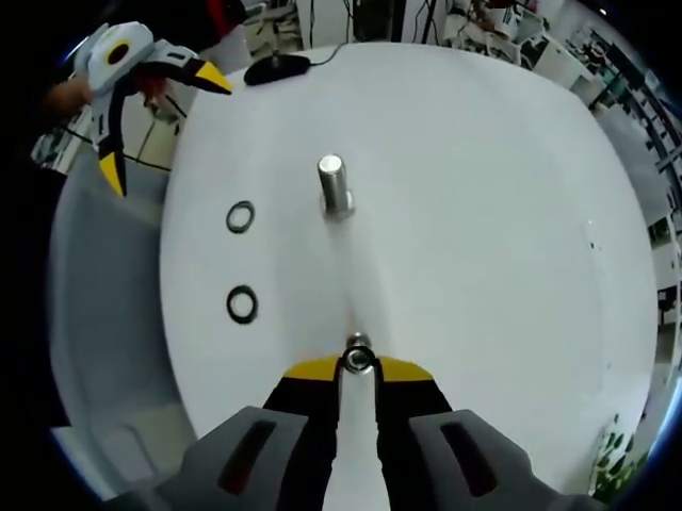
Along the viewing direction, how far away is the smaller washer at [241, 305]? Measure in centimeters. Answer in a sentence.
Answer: Looking through the camera, the smaller washer at [241, 305] is about 18.7 centimeters away.
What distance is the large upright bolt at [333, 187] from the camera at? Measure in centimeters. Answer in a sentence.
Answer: Relative to the camera, the large upright bolt at [333, 187] sits at a depth of 15.8 centimeters.
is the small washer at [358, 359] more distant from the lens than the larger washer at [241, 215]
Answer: No
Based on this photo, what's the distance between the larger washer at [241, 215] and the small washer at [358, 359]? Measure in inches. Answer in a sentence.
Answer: The distance of the larger washer at [241, 215] from the small washer at [358, 359] is about 6.9 inches.
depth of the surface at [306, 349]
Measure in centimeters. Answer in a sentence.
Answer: The z-distance from the camera to the surface at [306, 349] is 17.8 centimeters.
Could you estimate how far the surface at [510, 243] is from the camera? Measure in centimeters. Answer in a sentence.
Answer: From where the picture was taken, the surface at [510, 243] is about 19.3 centimeters away.
